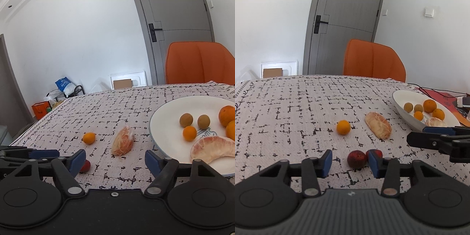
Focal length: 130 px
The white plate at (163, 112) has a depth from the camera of 0.8 feet.
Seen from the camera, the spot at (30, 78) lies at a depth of 7.0 feet.
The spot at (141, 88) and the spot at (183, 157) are 1.1 feet apart.
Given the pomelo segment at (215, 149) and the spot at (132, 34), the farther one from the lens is the spot at (132, 34).
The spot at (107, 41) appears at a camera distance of 4.9 feet.
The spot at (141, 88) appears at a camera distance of 1.5 feet.
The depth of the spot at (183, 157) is 0.6 feet.
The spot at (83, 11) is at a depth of 4.4 feet.
